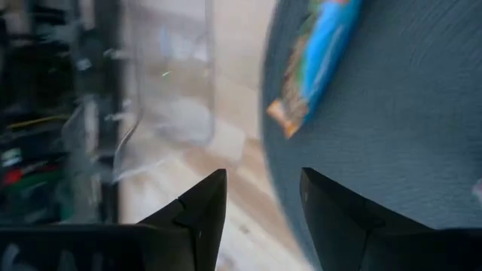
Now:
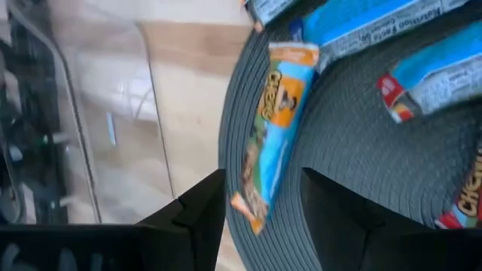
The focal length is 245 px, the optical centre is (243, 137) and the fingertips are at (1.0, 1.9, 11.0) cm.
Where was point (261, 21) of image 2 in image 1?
out of view
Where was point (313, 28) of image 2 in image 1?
out of view
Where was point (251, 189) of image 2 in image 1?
[290, 87]
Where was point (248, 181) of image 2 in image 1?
[289, 78]
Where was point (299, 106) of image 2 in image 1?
out of view
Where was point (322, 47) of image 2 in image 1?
out of view
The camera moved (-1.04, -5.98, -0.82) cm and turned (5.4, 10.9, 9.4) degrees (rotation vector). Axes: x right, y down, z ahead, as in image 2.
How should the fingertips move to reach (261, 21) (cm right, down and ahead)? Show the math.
Match in image 1: out of view, so can't triangulate
Estimated depth: about 15.0 cm
Right of the camera = (x - centre x) * depth / focal length = (261 - 243) * 15.0 / 245 = 1.1 cm
Down from the camera = (y - centre y) * depth / focal length = (21 - 137) * 15.0 / 245 = -7.1 cm
Offset = (right, down, depth) - fingertips = (1.1, -7.1, 15.0) - (1.0, 1.9, 11.0) = (0.1, -9.0, 4.0) cm
Between the fingers? no
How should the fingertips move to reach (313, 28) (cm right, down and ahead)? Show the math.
Match in image 1: out of view, so can't triangulate
Estimated depth: about 13.6 cm
Right of the camera = (x - centre x) * depth / focal length = (313 - 243) * 13.6 / 245 = 3.9 cm
Down from the camera = (y - centre y) * depth / focal length = (28 - 137) * 13.6 / 245 = -6.1 cm
Offset = (right, down, depth) - fingertips = (3.9, -6.1, 13.6) - (1.0, 1.9, 11.0) = (2.9, -8.0, 2.6) cm
Between the fingers? no
